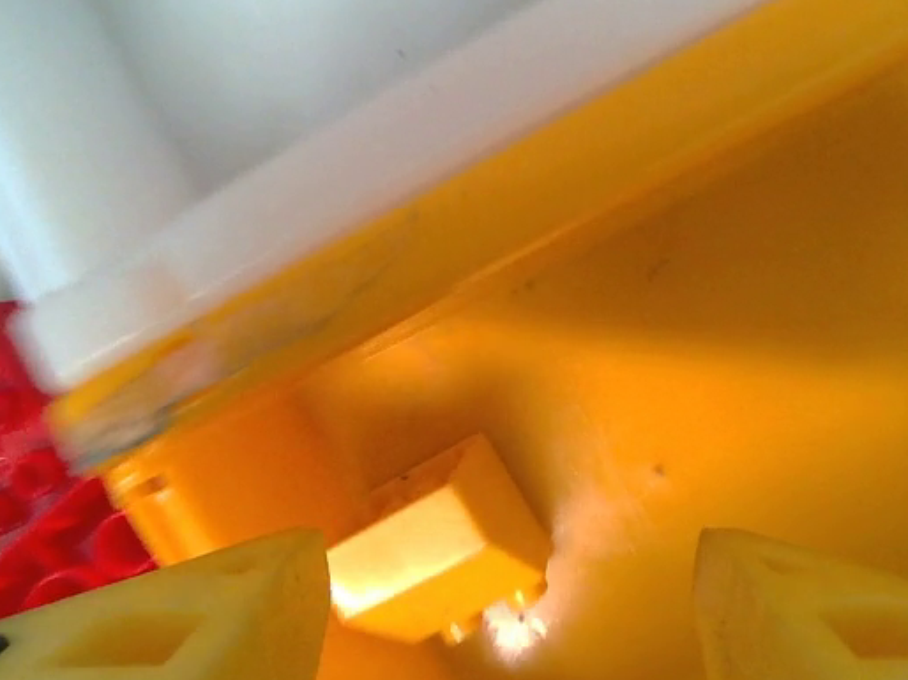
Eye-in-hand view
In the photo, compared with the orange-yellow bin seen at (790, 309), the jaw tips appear lower.
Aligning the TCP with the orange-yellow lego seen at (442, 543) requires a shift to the left.
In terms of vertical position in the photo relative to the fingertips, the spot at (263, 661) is further down.
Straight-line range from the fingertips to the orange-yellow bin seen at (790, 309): 3.1 inches.
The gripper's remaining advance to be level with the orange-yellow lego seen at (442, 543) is 0.8 inches.
